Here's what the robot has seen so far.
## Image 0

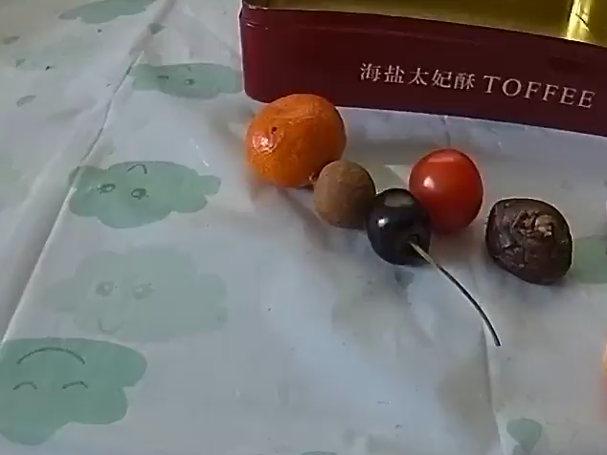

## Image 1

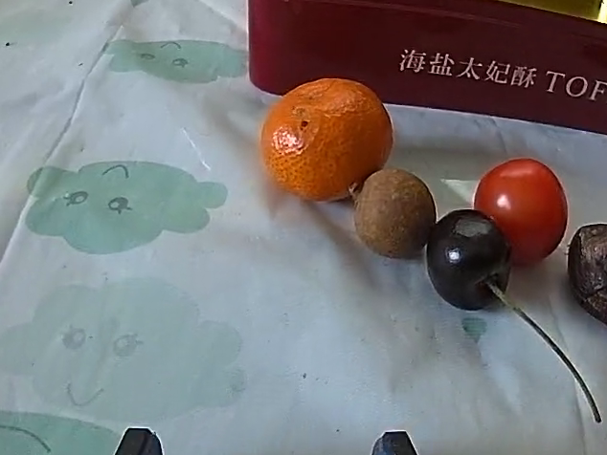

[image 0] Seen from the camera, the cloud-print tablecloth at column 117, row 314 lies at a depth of 8.0 inches.
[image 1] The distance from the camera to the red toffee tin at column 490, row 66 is 8.1 inches.
